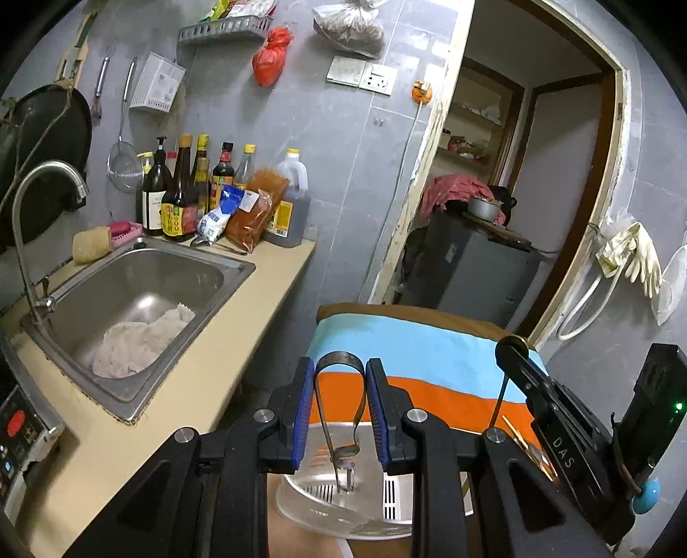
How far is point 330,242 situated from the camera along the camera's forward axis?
2.482 feet

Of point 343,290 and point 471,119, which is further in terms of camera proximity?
point 471,119

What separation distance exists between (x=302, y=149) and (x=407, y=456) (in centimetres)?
72.9

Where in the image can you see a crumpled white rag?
(142,338)

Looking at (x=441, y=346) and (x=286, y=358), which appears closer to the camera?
(x=441, y=346)

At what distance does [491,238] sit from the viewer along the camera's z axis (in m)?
1.070

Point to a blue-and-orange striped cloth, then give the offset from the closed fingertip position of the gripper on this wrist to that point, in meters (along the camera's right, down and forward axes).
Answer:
[429,356], offset (0.151, 0.061, 0.290)

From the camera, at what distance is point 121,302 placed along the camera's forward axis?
476mm

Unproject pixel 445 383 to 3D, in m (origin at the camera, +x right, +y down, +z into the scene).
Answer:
(0.166, 0.131, 0.380)

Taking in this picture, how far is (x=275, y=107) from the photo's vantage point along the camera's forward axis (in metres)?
0.566

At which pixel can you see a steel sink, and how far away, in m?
[142, 295], 0.535 m

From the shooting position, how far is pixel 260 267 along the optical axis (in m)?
0.559

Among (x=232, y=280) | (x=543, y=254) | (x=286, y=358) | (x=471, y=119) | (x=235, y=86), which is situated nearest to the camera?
(x=232, y=280)

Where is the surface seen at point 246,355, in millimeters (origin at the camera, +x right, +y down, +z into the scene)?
(-130, 77, 348)

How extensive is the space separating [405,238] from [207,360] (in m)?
0.621

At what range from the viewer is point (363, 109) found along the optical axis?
554 millimetres

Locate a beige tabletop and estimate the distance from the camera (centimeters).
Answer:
(241, 326), 39.4 centimeters

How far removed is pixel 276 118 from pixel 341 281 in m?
0.527

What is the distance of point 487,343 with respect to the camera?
1.598ft

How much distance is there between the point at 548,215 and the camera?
108.2 cm

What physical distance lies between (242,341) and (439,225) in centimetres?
133.5

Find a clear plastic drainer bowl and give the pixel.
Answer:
(309,506)
